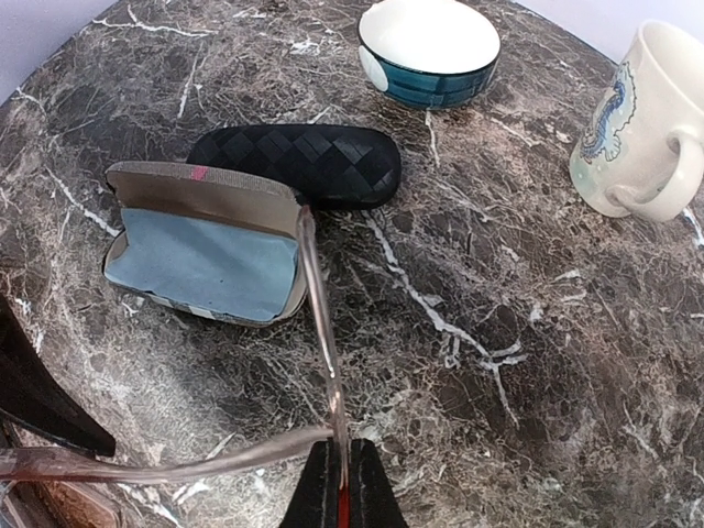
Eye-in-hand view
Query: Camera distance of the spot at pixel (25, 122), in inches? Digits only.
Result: 14.1
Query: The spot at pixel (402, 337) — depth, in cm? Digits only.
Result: 23.9
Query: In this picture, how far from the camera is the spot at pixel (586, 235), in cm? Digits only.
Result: 25.1
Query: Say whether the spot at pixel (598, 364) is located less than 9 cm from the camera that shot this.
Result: no
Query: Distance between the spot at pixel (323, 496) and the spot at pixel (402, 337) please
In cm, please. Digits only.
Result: 17.8
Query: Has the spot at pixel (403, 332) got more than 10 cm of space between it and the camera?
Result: yes
